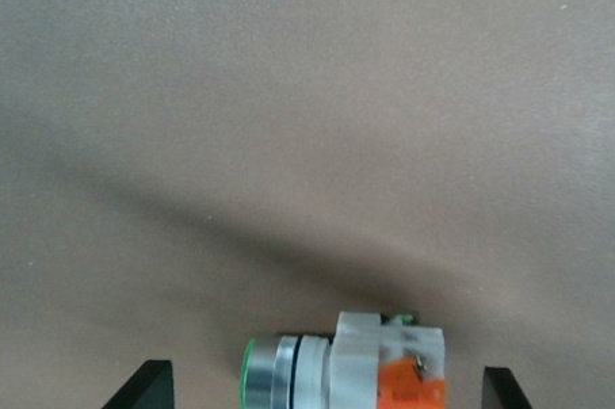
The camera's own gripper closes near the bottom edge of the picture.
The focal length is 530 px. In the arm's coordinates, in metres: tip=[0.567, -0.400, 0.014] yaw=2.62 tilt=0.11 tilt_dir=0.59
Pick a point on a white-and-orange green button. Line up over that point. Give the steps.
White-and-orange green button: at (344, 385)
Spot straight below the gripper: (329, 396)
Gap right in the image ≈ 0.007 m
Gap up in the image ≈ 0.008 m
Image right, in the arm's axes = (cos(yaw), sin(yaw)) = (cos(2.62), sin(2.62)) = (-0.867, 0.498)
Image up, in the arm's axes = (-sin(yaw), cos(yaw)) = (-0.498, -0.867)
Move = gap right * image right + gap up * image up = 0.007 * (-0.867, 0.498) + 0.008 * (-0.498, -0.867) = (-0.010, -0.003) m
Target = tip + move = (0.567, -0.400) + (-0.010, -0.003) = (0.557, -0.403) m
Length of the move = sqrt((-0.010)^2 + (-0.003)^2) = 0.010 m
Lined up before the move (within 0.02 m)? 0.010 < 0.02, so yes
